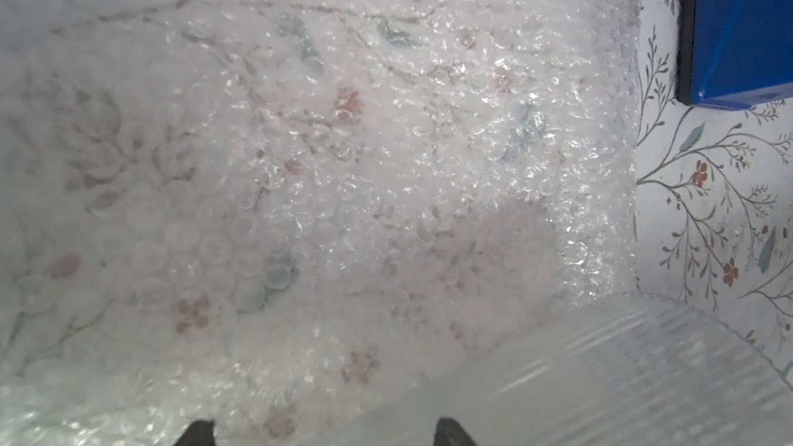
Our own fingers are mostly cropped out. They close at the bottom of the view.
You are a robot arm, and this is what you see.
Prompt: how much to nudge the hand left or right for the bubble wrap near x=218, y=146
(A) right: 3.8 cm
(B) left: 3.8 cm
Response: B

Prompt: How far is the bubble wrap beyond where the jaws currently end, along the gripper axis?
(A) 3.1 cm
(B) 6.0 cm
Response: B

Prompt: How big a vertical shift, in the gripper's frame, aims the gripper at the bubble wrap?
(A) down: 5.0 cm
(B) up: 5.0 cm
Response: B

